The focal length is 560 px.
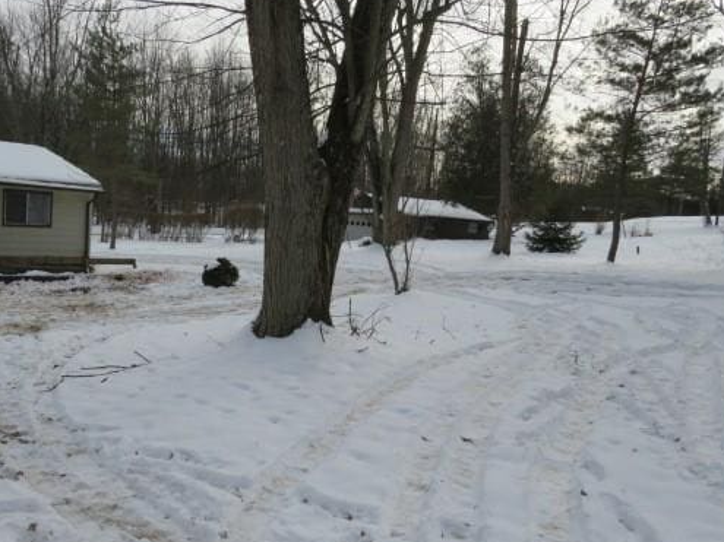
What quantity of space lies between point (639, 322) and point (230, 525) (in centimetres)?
736

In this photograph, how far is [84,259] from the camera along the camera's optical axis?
1533 cm

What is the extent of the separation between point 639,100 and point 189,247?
1895 cm

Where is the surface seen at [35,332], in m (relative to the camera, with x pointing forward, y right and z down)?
(7.58, -4.61, 0.87)

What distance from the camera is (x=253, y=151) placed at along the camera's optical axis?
6.58 metres

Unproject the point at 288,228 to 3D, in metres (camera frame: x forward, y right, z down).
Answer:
(5.63, -0.74, -0.43)

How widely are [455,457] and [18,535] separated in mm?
2652

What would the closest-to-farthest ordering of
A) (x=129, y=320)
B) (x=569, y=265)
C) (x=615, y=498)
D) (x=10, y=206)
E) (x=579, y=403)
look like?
(x=615, y=498) → (x=579, y=403) → (x=129, y=320) → (x=10, y=206) → (x=569, y=265)

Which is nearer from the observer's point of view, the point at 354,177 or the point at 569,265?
the point at 354,177

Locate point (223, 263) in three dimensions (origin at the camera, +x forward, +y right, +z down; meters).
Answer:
(13.35, -3.37, -0.18)

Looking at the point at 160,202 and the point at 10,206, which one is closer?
the point at 10,206

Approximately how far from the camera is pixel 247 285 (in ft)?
44.9

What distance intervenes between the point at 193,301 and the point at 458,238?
27048mm

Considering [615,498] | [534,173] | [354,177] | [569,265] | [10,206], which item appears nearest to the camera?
[615,498]

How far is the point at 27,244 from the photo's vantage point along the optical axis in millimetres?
14455

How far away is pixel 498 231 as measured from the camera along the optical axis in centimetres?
2118

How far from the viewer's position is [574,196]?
3216cm

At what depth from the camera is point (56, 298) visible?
11084mm

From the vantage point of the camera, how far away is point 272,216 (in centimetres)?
568

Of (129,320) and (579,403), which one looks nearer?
(579,403)

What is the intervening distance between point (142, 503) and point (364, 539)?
4.28ft

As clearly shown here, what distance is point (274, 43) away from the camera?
529 cm

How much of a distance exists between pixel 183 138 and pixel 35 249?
10010 mm
